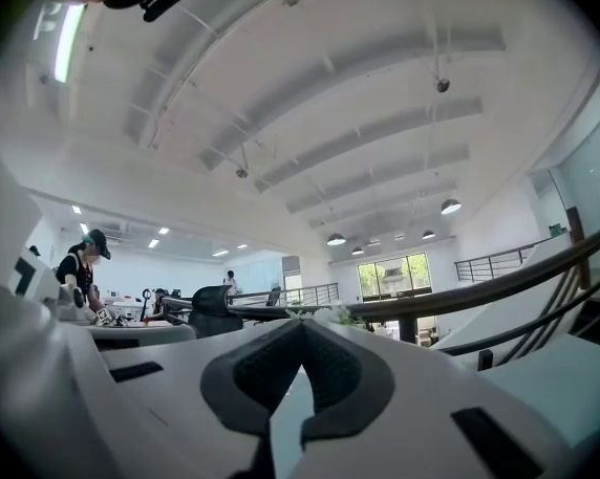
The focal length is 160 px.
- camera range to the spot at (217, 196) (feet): 10.9
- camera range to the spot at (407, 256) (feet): 18.5
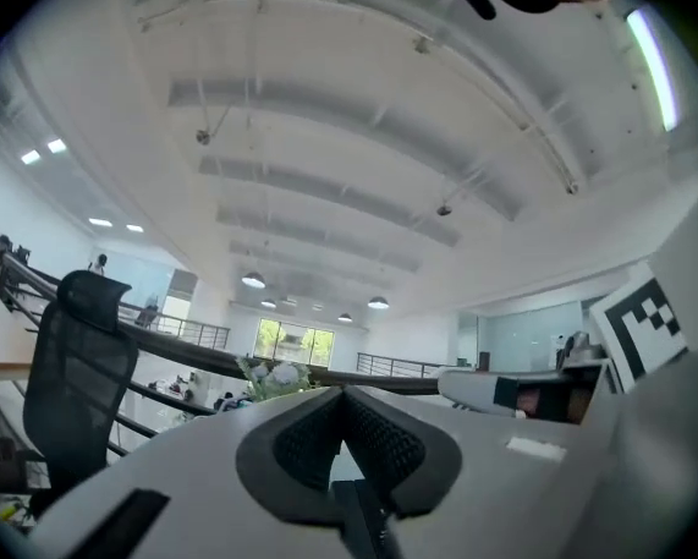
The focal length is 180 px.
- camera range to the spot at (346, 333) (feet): 23.2
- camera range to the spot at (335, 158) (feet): 8.3
